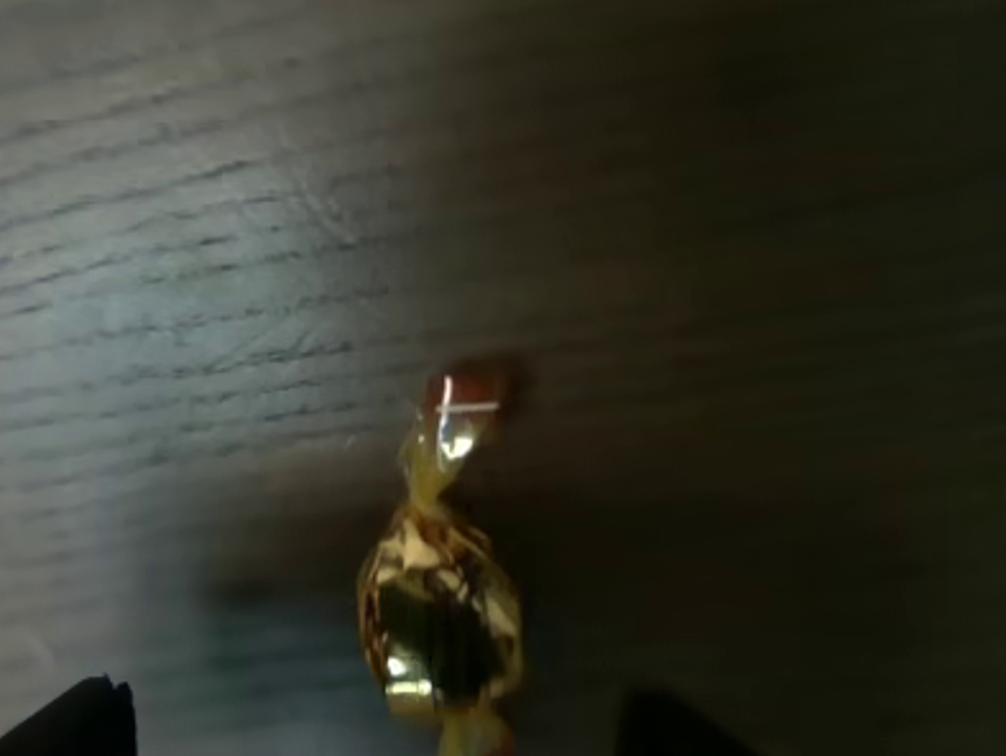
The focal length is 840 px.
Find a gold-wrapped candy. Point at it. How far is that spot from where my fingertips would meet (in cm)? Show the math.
Where the fingertips would meet: pixel (388, 686), depth: about 9.9 cm
Gold-wrapped candy: pixel (442, 598), depth: about 10.1 cm
Forward = object depth - fingertip depth = 10.1 - 9.9 = 0.2 cm
Right of the fingertips: about 0.7 cm
Down from the fingertips: about -1.0 cm
Straight-line distance = sqrt(forward^2 + right^2 + down^2) = sqrt(0.2^2 + 0.7^2 + (-1.0)^2) = 1.2 cm
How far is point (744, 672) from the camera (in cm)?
11.4
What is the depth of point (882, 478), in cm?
10.8
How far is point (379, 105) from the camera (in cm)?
9.9
